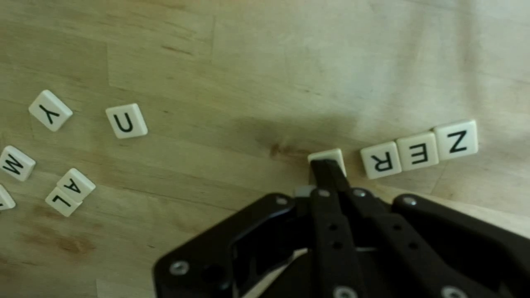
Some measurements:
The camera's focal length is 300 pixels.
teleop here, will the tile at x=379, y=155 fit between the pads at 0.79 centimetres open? No
